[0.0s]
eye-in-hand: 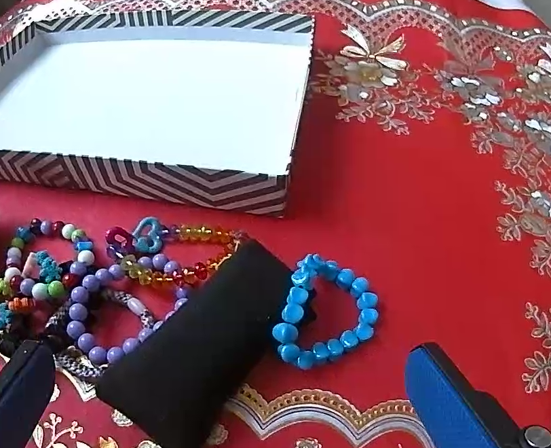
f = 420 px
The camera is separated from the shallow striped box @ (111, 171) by 24.6cm.
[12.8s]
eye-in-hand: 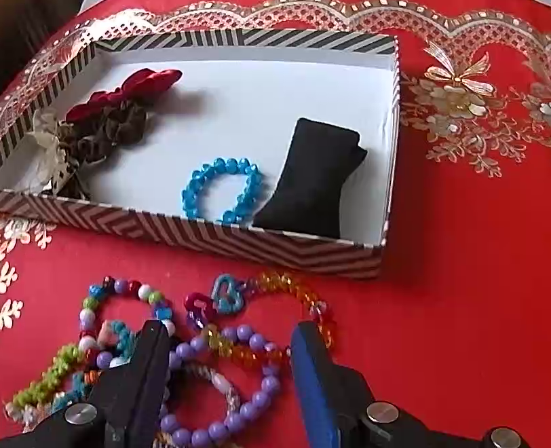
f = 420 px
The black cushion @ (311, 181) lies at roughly 24.8cm from the camera.
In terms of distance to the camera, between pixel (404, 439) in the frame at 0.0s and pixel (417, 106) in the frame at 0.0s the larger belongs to pixel (417, 106) in the frame at 0.0s.
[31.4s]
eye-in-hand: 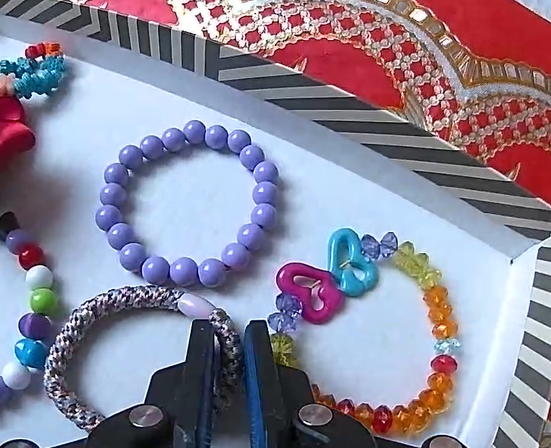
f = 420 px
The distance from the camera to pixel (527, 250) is 14.7cm.
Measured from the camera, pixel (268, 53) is 17.1cm away.
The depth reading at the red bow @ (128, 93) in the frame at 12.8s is 34.3cm.
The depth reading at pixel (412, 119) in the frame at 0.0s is 32.9cm.
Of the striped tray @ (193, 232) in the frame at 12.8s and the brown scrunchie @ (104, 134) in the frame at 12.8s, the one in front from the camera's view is the striped tray.
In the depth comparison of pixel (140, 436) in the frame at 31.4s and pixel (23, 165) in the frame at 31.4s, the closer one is pixel (140, 436) in the frame at 31.4s.
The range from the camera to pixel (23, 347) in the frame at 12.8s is 23.0cm.
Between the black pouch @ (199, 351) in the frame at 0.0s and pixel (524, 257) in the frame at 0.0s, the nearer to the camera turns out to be the black pouch @ (199, 351) in the frame at 0.0s.
